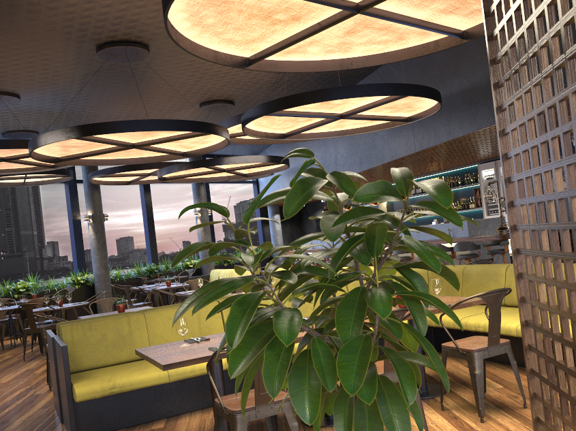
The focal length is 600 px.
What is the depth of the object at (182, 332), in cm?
442.0
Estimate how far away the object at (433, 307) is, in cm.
496.4
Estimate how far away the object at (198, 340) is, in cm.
458.2
